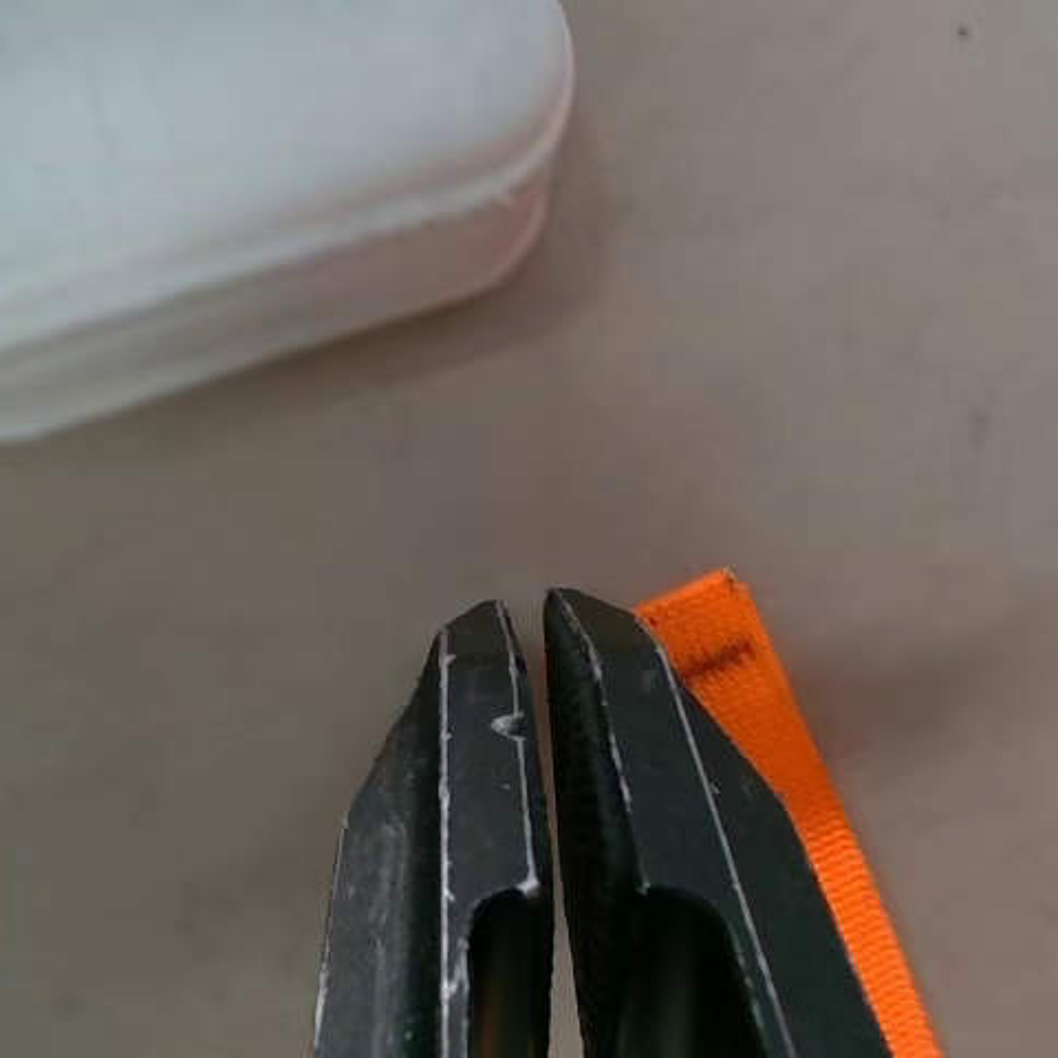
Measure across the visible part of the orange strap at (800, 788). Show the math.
Physical size ~ 5.0 cm
Endpoints: (685, 588), (913, 983)
Size in the image = sqrt((913 - 685)**2 + (983 - 588)**2) = 456 px
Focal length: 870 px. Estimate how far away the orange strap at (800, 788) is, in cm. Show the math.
Distance = focal length * physical size / size in the image = 870 * 5.0 / 456 = 9.5 cm
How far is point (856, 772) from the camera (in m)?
0.101
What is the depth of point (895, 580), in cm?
10.6
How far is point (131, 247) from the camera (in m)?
0.089
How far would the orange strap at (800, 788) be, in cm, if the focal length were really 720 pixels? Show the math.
Distance = focal length * physical size / size in the image = 720 * 5.0 / 456 = 7.9 cm
